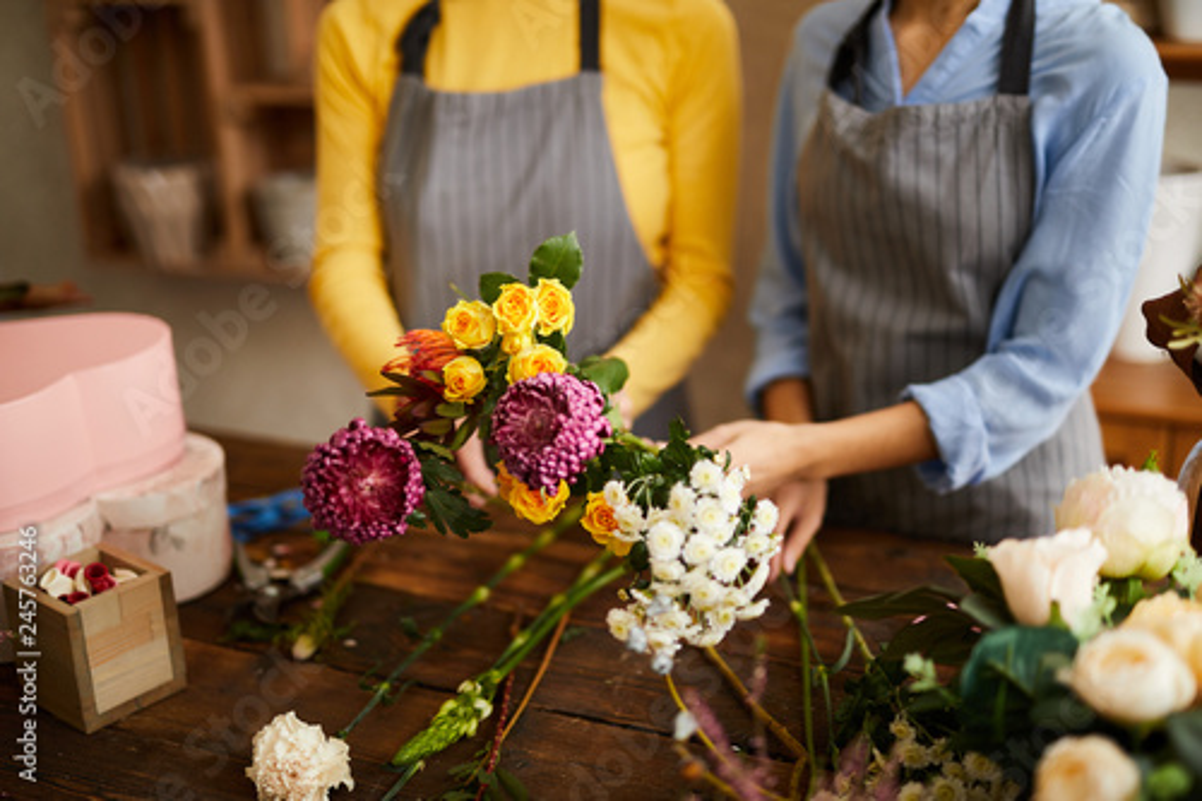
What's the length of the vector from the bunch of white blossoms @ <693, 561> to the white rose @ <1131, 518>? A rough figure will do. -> about 0.3 meters
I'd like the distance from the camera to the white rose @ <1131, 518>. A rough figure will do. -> about 1.1 meters
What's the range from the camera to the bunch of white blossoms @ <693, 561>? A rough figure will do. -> about 1.1 meters
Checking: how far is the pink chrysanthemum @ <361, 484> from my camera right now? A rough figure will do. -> about 1.2 meters
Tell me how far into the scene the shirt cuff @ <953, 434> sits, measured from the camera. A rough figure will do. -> about 1.5 meters
